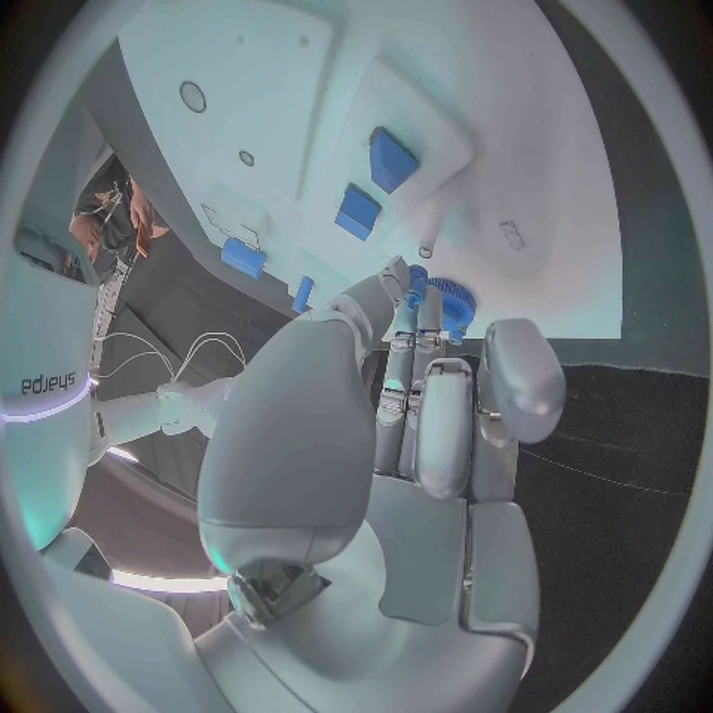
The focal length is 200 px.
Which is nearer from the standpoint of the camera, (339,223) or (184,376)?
(339,223)

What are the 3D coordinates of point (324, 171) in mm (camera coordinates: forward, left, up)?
(101, 21, 90)

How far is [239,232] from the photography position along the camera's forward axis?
18.3 cm

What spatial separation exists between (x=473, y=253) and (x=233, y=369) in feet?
4.97

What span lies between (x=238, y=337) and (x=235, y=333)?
0.111 ft

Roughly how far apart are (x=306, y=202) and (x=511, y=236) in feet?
0.46

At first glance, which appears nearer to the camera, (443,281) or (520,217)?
(520,217)

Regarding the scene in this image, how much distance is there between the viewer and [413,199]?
94 millimetres

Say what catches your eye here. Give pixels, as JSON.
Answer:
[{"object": "wheel", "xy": [443, 306]}]

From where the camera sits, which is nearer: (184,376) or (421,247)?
(421,247)

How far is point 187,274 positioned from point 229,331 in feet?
1.64

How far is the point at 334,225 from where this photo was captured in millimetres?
142

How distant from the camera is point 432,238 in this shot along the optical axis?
0.376 feet

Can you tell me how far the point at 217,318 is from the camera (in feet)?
4.02

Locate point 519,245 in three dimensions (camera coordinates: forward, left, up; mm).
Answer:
(86, -89, 50)

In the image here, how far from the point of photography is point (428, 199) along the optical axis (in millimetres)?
94

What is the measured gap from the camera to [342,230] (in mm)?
145

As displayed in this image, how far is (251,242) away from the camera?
19.7 cm
